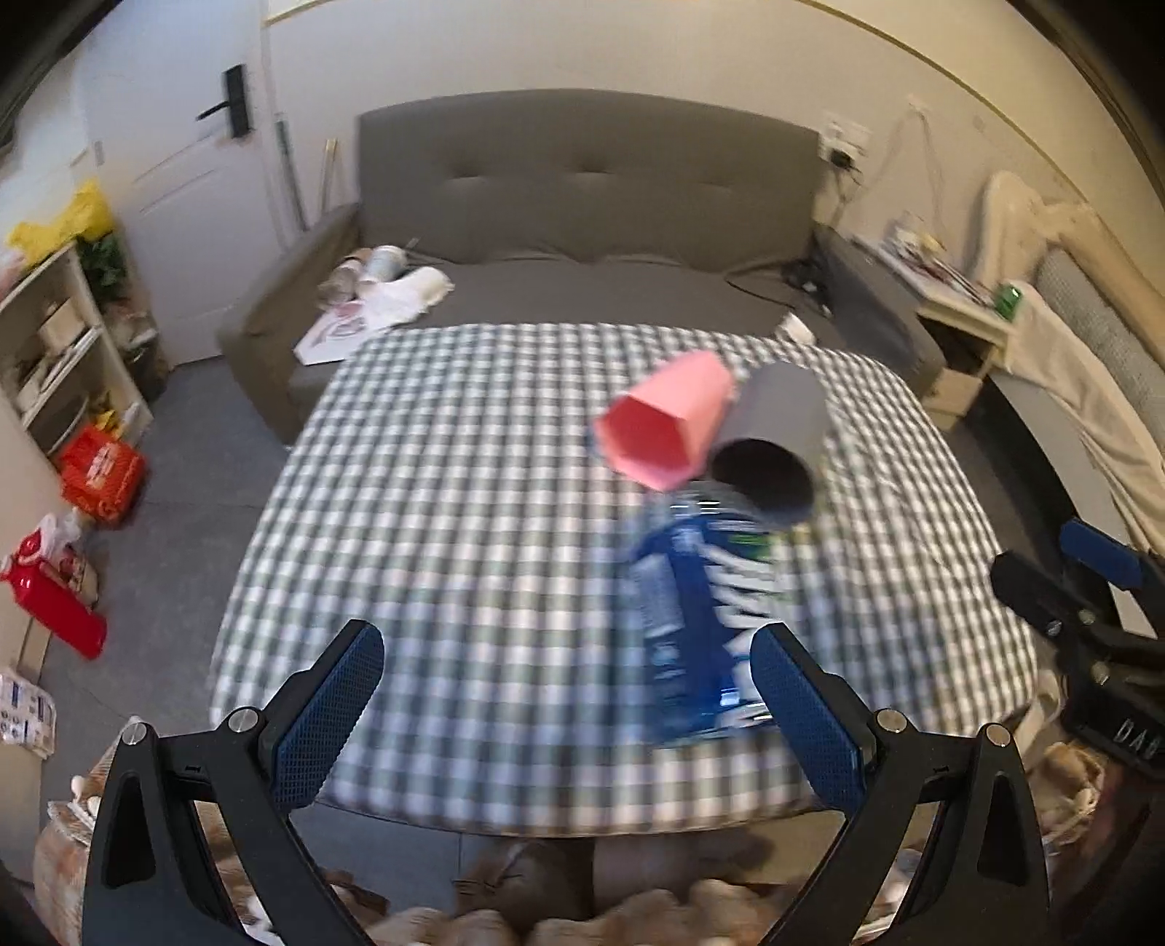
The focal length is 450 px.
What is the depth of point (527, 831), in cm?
16.0
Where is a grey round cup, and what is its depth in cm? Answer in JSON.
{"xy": [770, 438], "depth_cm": 21.5}
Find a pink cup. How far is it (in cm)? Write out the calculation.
Location: (657, 435)
Edge pixels: (642, 381), (704, 466)
Apparent size = sqrt((704 - 642)^2 + (466 - 381)^2) = 105 px
Physical size ≈ 6.1 cm
Distance from the camera = focal length * physical size / apparent size = 450 * 6.1 / 105 = 26.1 cm
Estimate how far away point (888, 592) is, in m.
0.231
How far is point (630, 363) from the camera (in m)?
0.365
